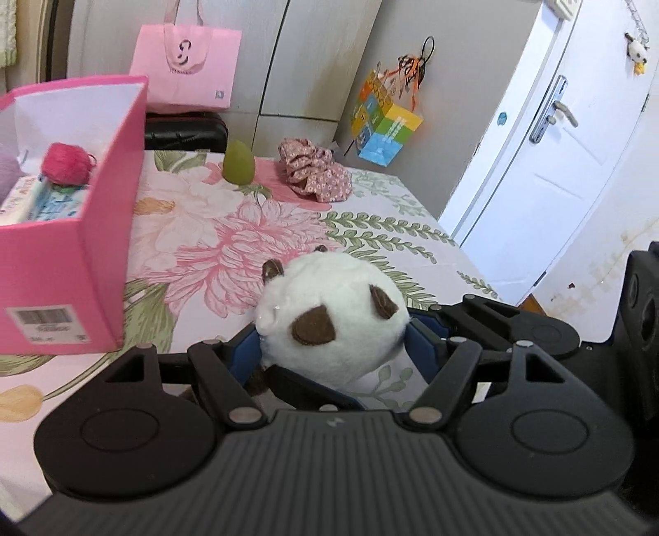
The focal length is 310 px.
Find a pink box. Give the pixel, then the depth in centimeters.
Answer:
(103, 231), 13.5 centimeters

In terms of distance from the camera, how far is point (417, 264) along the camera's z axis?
0.343m

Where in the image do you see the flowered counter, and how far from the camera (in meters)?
(214, 231), 0.279 meters

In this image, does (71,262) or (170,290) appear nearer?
(71,262)

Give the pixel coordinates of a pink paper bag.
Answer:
(188, 68)

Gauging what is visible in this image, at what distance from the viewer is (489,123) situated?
61.5 centimetres

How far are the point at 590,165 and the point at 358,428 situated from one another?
51.44 inches

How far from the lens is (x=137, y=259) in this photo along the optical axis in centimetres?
22.1

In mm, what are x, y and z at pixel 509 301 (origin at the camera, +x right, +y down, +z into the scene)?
(907, 241, 1380)

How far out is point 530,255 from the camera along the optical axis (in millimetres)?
1113

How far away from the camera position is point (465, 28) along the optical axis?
614 mm

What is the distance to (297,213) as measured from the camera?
343 millimetres

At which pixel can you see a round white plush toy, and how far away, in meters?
(334, 318), 0.130 meters

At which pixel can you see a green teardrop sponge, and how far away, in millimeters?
(239, 163), 335 millimeters

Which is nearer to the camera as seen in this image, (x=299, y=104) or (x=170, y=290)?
(x=170, y=290)

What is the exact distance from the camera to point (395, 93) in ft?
2.633

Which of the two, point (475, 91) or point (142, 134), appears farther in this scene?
point (475, 91)

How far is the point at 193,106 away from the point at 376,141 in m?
0.534

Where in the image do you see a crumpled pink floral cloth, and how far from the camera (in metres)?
[315, 175], 0.360 metres

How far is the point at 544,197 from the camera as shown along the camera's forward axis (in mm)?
867

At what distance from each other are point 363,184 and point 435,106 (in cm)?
49.0

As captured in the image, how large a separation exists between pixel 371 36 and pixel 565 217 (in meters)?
1.074

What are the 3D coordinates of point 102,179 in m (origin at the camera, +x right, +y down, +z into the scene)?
(-0.123, -0.040, 0.127)
